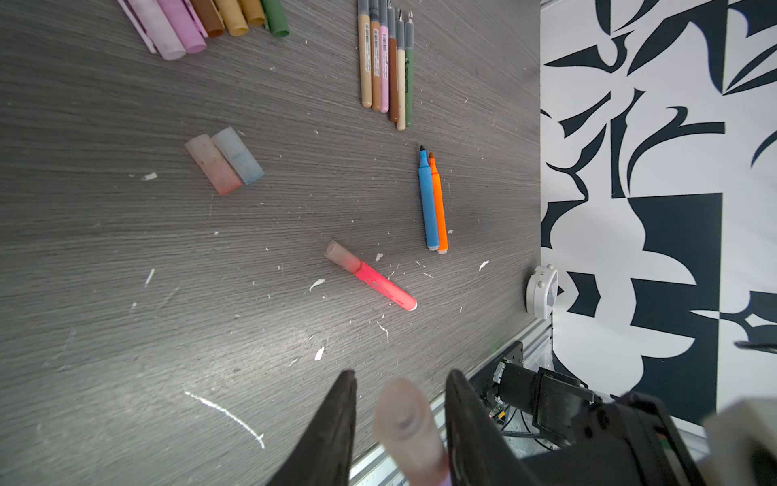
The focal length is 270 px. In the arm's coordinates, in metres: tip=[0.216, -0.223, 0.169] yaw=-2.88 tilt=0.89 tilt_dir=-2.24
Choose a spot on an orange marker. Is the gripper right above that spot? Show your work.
Orange marker: at (433, 166)
Where the gripper would land: (396, 389)
Offset right in the image ≈ 0.209 m
Offset up in the image ≈ 0.135 m
Image right, in the arm's axes = (cos(yaw), sin(yaw)) = (cos(-2.88), sin(-2.88)) = (-0.966, -0.259)
Image up, in the arm's axes = (-sin(yaw), cos(yaw)) = (0.259, -0.966)
Move = offset right * image right + offset up * image up = 0.209 * (-0.966, -0.259) + 0.135 * (0.259, -0.966) = (-0.167, -0.185) m
New position = tip + move = (0.216, -0.223) + (-0.167, -0.185) = (0.049, -0.408) m
Distance to move = sqrt((-0.167)^2 + (-0.185)^2) = 0.249 m
Lined up (within 0.02 m)? 0.249 >= 0.02, so no
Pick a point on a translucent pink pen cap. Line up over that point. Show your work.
Translucent pink pen cap: at (336, 252)
Where the gripper would land: (396, 389)
Offset right in the image ≈ 0.071 m (as if seen from straight overhead; perspective puts the point's pixel left of the landing spot)
Offset up in the image ≈ 0.038 m
Image right, in the arm's axes = (cos(yaw), sin(yaw)) = (cos(-2.88), sin(-2.88)) = (-0.966, -0.259)
Image up, in the arm's axes = (-sin(yaw), cos(yaw)) = (0.259, -0.966)
Move = offset right * image right + offset up * image up = 0.071 * (-0.966, -0.259) + 0.038 * (0.259, -0.966) = (-0.059, -0.055) m
New position = tip + move = (0.216, -0.223) + (-0.059, -0.055) = (0.157, -0.278) m
Distance to move = sqrt((-0.059)^2 + (-0.055)^2) = 0.081 m
Lined up to begin with (within 0.02 m)? 0.081 >= 0.02, so no
